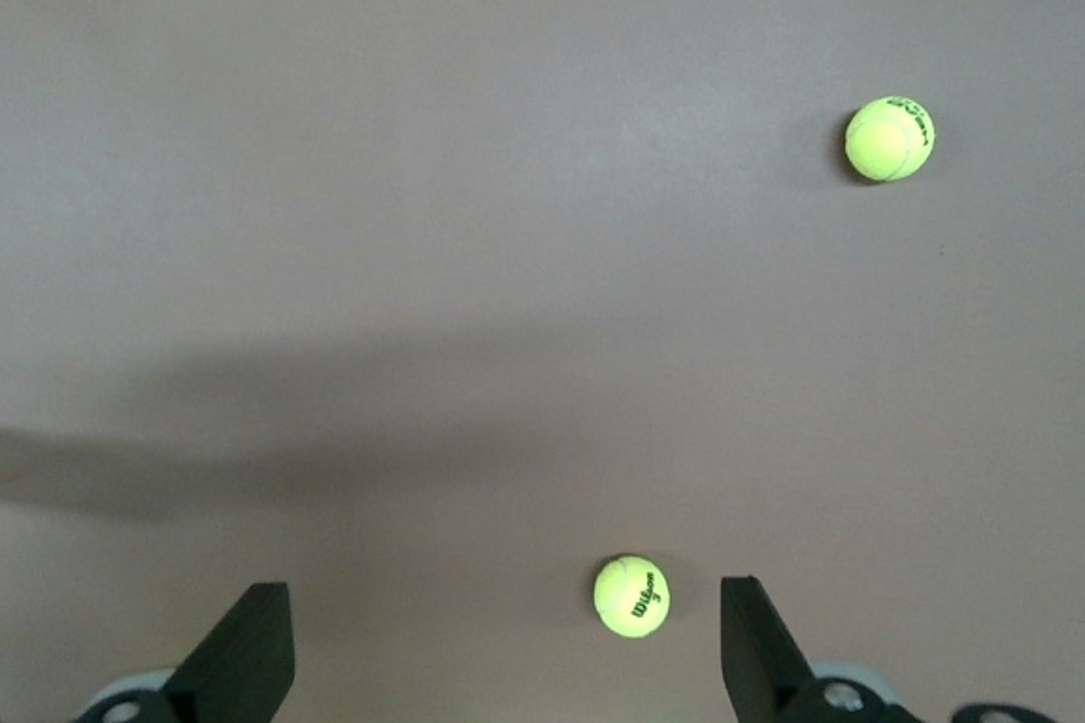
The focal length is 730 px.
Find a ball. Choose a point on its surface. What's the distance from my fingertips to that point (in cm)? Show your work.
Where the fingertips would meet: pixel (507, 589), depth ≈ 16.4 cm
Ball: pixel (629, 589), depth ≈ 64.1 cm
Forward = object depth - fingertip depth = 64.1 - 16.4 = 47.7 cm
Right of the fingertips ≈ 7.6 cm
Down from the fingertips ≈ 17.4 cm
Distance = √(forward² + right² + down²) = √(47.7² + 7.6² + 17.4²) = 51.3 cm
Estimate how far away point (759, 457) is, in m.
0.675
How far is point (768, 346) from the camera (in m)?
0.658
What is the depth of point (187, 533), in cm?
70.4
